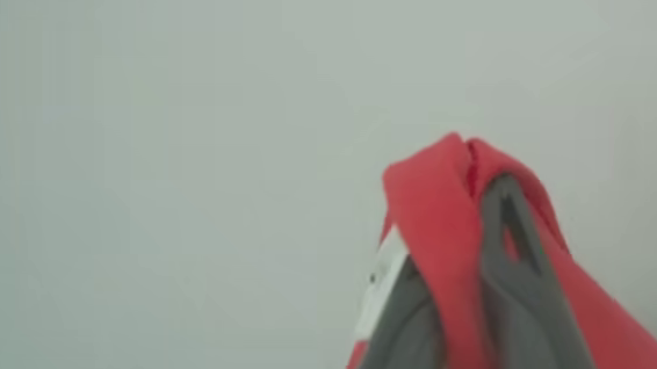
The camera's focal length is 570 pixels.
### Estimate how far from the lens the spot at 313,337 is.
It's about 20.8 inches away.

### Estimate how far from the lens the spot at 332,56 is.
It's about 15.6 inches away.

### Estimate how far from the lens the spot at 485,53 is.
It's about 14.3 inches away.

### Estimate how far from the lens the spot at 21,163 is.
It's about 20.3 inches away.

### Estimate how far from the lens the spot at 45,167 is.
It's about 20.1 inches away.

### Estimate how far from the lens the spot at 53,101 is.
It's about 18.8 inches away.

